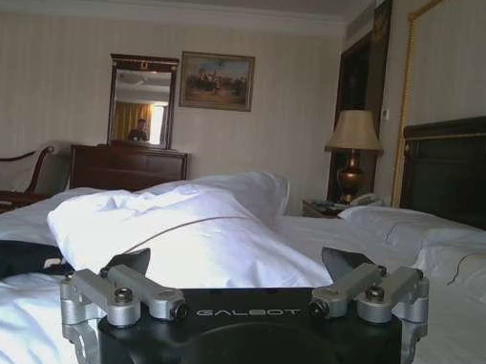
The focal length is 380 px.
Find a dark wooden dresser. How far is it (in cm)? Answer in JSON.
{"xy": [131, 168], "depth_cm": 356.1}
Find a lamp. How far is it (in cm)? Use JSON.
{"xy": [353, 135], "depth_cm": 265.9}
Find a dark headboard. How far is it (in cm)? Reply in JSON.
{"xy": [461, 163], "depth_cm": 179.9}
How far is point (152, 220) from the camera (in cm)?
64.6
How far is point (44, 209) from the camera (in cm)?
154.4
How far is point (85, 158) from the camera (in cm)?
355.7
